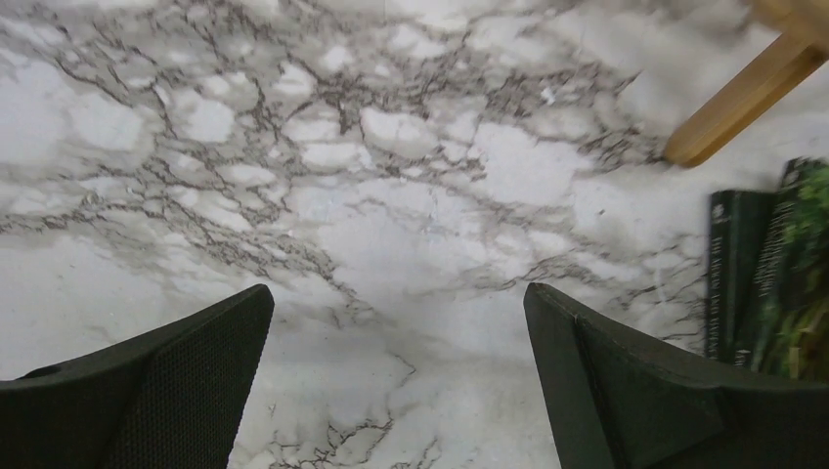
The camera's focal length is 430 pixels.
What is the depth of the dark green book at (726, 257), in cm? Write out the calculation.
Real size: about 8.7 cm
Endpoints: (704, 349), (744, 190)
Size in the image = sqrt((744 - 704)^2 + (349 - 190)^2) = 164 px
Distance = focal length * real size / size in the image = 430 * 8.7 / 164 = 22.8 cm
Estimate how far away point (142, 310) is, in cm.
19.1
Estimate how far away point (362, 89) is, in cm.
21.2
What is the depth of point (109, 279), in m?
0.190
